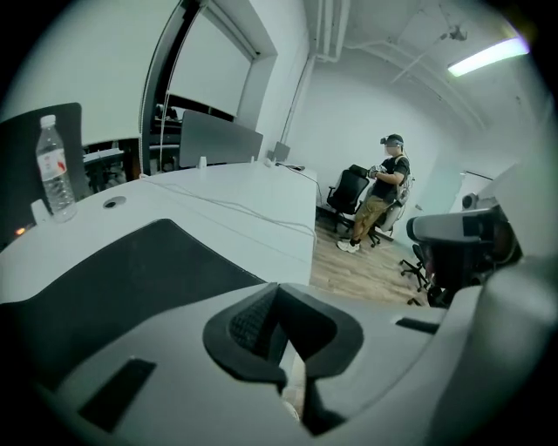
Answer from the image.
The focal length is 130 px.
Operator: Please tell me whether the surface at <200, 113> or the surface at <312, 151> is farther from the camera.
Robot: The surface at <312, 151>
Operator: Can you estimate how far the surface at <159, 240> is from the surface at <212, 143> (cm)?
Robot: 58.6 cm
Operator: What is the distance between the camera and the surface at <159, 240> (cm)?
Robot: 18.3 cm
